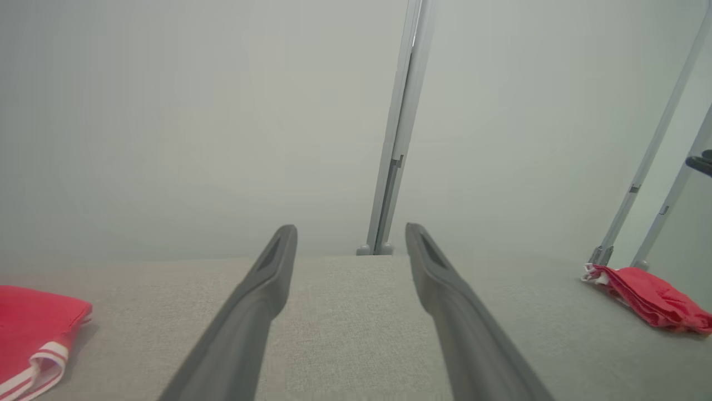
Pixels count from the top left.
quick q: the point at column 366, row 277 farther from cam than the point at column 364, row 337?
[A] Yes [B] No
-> [A]
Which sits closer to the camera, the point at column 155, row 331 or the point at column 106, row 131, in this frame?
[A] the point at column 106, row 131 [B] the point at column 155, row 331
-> [B]
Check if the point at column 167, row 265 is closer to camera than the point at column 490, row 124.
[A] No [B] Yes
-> [B]
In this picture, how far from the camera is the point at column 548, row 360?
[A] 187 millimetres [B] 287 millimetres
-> [B]
